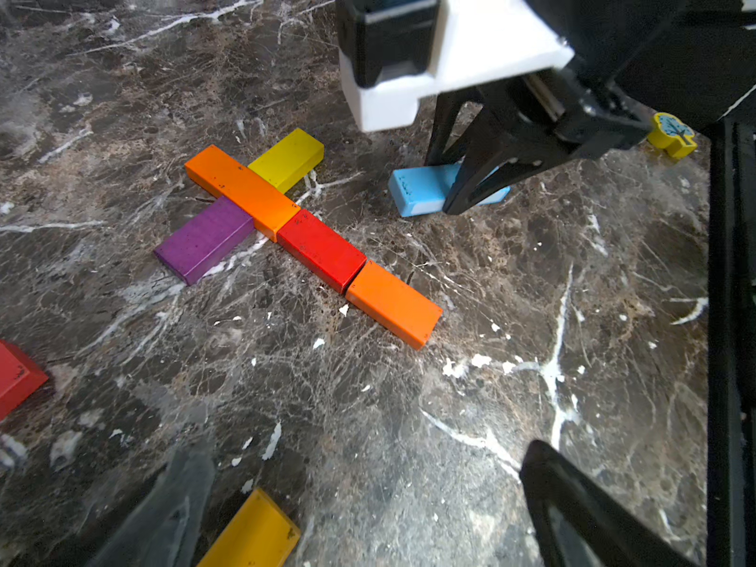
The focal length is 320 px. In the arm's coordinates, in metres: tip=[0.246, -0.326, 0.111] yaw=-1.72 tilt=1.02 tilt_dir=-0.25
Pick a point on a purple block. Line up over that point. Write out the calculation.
Purple block: at (203, 240)
Spot straight below the gripper: (334, 466)
Gap right in the image ≈ -0.093 m
Gap up in the image ≈ 0.122 m
Image right, in the arm's axes = (cos(yaw), sin(yaw)) = (cos(-1.72), sin(-1.72)) = (-0.149, -0.989)
Image up, in the arm's axes = (-sin(yaw), cos(yaw)) = (0.989, -0.149)
Move = gap right × image right + gap up × image up = -0.093 × (-0.149, -0.989) + 0.122 × (0.989, -0.149) = (0.135, 0.074) m
New position = tip + move = (0.246, -0.326) + (0.135, 0.074) = (0.381, -0.252) m
Length of the move = √(0.135² + 0.074²) = 0.154 m
Lined up before moving (within 0.02 m)? 0.154 ≥ 0.02, so no
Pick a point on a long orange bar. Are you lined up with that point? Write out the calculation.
Long orange bar: at (240, 189)
Spot straight below the gripper: (334, 466)
Gap right in the image ≈ -0.077 m
Gap up in the image ≈ 0.166 m
Image right, in the arm's axes = (cos(yaw), sin(yaw)) = (cos(-1.72), sin(-1.72)) = (-0.149, -0.989)
Image up, in the arm's axes = (-sin(yaw), cos(yaw)) = (0.989, -0.149)
Move = gap right × image right + gap up × image up = -0.077 × (-0.149, -0.989) + 0.166 × (0.989, -0.149) = (0.176, 0.051) m
New position = tip + move = (0.246, -0.326) + (0.176, 0.051) = (0.422, -0.275) m
Length of the move = √(0.176² + 0.051²) = 0.183 m
Lined up (within 0.02 m)? 0.183 ≥ 0.02, so no
